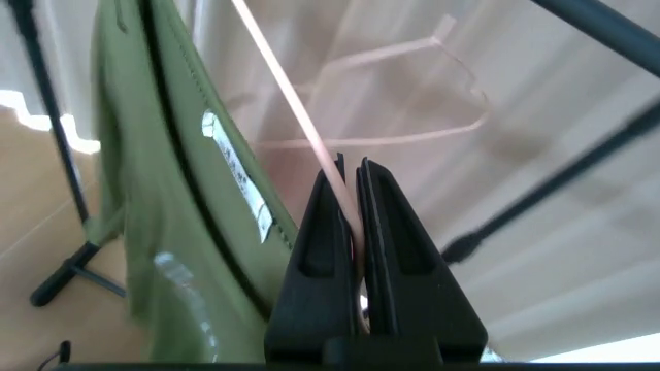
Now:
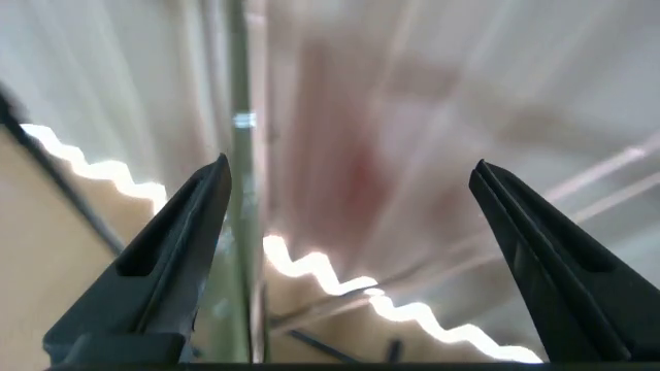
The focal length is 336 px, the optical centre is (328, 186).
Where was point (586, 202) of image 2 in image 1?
[464, 155]
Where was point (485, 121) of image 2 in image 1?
[397, 81]
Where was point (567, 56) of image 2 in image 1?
[447, 34]
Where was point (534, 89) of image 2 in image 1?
[428, 57]
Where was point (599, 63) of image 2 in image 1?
[465, 42]
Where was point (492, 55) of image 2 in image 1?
[402, 29]
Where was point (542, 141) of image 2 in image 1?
[434, 101]
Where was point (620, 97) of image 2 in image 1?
[479, 68]
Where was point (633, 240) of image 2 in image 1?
[496, 190]
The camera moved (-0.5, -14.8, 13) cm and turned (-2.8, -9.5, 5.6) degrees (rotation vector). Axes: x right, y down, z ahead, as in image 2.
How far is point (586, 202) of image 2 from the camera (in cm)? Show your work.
Match in image 1: (464, 155)
Lens distortion: small
With the camera's turn undone = (464, 155) rotated by (2.8, 9.5, -5.6) degrees = (530, 118)
Shift in y = 118 − 202 = -84 px
Pixels from centre = 118 − 186 = -68 px
Depth = (focal length × move down − pixels from centre × move ahead) ÷ shift = (336 × (-14.8) − (-68) × 13) ÷ (-84) = (-4972.8 − (-884)) ÷ (-84) = -4088.8 ÷ (-84) = 48.7 cm
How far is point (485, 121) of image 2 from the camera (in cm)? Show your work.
Match in image 1: (397, 81)
Lens distortion: small
With the camera's turn undone = (397, 81) rotated by (2.8, 9.5, -5.6) degrees = (447, 48)
Shift in y = 48 − 121 = -73 px
Pixels from centre = 48 − 186 = -138 px
Depth = (focal length × move down − pixels from centre × move ahead) ÷ shift = (336 × (-14.8) − (-138) × 13) ÷ (-73) = (-4972.8 − (-1794)) ÷ (-73) = -3178.8 ÷ (-73) = 43.5 cm
